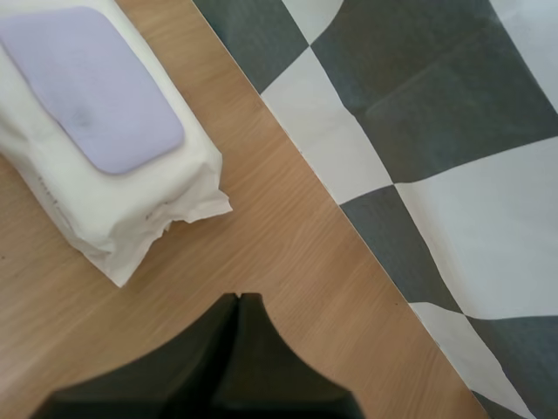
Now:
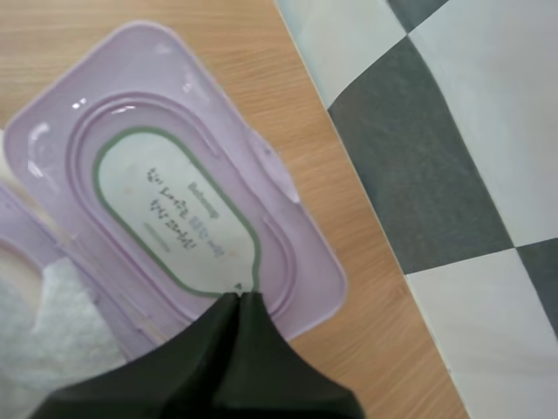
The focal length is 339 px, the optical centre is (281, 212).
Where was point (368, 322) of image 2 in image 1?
[236, 125]
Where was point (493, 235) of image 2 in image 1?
[297, 41]
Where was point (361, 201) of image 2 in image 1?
[216, 44]
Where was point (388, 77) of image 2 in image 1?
out of view
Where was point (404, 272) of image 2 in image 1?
[258, 92]
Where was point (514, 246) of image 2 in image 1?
[309, 44]
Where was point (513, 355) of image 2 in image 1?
[326, 120]
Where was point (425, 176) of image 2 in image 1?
[251, 11]
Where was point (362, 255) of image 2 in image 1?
[224, 82]
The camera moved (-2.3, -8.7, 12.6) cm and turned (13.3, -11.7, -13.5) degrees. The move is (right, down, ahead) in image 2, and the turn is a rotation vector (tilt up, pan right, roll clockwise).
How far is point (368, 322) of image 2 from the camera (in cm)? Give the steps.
Match in image 1: (236, 125)
Lens distortion: small
Corrected for the turn = (236, 125) rotated by (-13.3, 11.7, 13.5) degrees = (317, 205)
Parallax in y = 205 - 322 = -117 px
Pixels from centre = 205 - 212 = -7 px
Depth = (focal length * move down - pixels from centre * move ahead) / parallax = (339 * (-8.7) - (-7) * 12.6) / (-117) = (-2949.3 - (-88.2)) / (-117) = -2861.1 / (-117) = 24.5 cm
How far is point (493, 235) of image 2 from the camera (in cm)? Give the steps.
Match in image 1: (297, 41)
Lens distortion: small
Corrected for the turn = (297, 41) rotated by (-13.3, 11.7, 13.5) degrees = (393, 141)
Parallax in x = 393 - 493 = -100 px
Pixels from centre = 393 - 281 = 112 px
Depth = (focal length * move right - pixels from centre * move ahead) / parallax = (339 * (-2.3) - 112 * 12.6) / (-100) = (-779.7 - 1411.2) / (-100) = -2190.9 / (-100) = 21.9 cm
